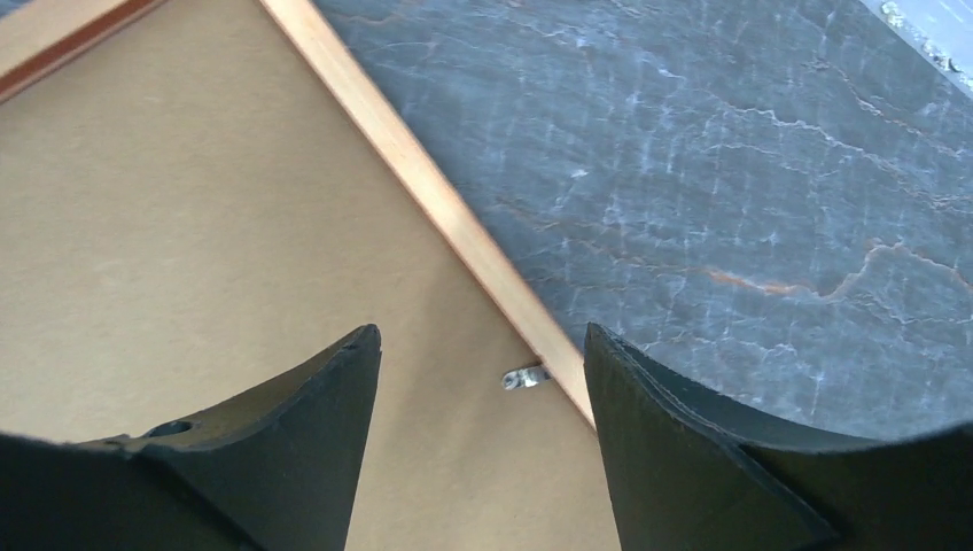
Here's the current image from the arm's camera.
How far is the rail at (411,171) from me, looking through this camera?
Answer:
0.195 meters, roughly.
Identify whether the rail at (411,171) is left or right of the gripper in the image.
Answer:
Left!
